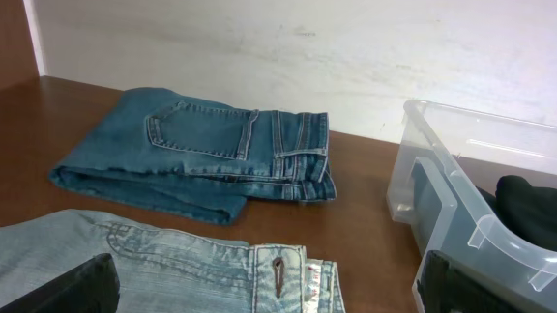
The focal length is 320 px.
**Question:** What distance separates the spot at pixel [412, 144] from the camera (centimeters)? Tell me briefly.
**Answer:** Around 37.5 cm.

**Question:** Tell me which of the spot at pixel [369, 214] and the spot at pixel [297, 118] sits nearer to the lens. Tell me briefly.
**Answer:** Looks like the spot at pixel [369, 214].

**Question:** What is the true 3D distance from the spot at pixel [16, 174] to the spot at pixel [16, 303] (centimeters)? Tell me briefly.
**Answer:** Around 39.8 cm, point to point.

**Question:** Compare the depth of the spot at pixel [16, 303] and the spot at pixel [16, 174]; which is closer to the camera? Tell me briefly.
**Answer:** The spot at pixel [16, 303] is closer to the camera.

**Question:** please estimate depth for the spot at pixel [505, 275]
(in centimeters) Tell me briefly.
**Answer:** It's about 21.3 cm away.

